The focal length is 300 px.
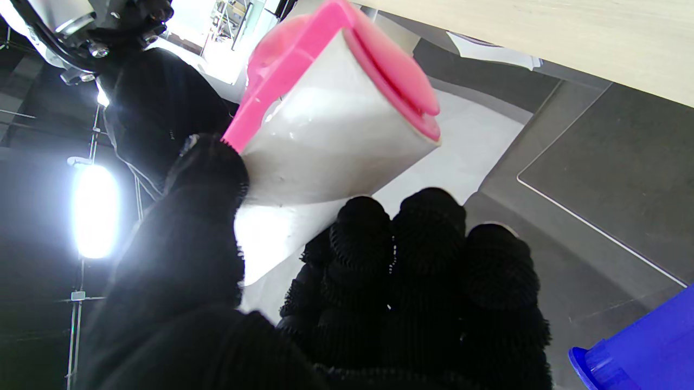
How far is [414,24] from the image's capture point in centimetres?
66.9

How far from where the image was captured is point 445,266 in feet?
0.286

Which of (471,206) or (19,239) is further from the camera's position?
(19,239)

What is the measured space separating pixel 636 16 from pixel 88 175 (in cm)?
415.0

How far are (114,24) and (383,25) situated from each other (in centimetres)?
71.0

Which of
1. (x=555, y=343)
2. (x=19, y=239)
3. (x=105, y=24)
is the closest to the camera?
(x=105, y=24)

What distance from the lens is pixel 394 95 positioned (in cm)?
8.4

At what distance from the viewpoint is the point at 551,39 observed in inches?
13.45

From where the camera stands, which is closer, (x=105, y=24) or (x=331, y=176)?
(x=331, y=176)

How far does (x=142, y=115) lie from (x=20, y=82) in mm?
5435

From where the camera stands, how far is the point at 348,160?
98mm

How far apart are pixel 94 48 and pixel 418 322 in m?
0.233

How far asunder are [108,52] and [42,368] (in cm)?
280.1

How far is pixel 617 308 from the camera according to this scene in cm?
34.9

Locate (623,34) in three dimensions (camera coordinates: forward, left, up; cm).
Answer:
(25.7, -25.3, 14.9)

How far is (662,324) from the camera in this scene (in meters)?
0.207

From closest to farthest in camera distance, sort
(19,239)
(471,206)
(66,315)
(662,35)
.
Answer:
(662,35) < (471,206) < (66,315) < (19,239)

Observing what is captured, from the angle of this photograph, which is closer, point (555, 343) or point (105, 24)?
point (105, 24)

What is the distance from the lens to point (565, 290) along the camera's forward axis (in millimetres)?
387

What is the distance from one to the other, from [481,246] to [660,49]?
0.318m

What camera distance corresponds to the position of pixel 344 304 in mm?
98

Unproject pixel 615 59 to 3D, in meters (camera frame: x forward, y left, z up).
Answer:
(0.299, -0.285, 0.148)

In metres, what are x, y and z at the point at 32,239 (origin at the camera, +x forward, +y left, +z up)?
(2.465, 2.600, -0.309)
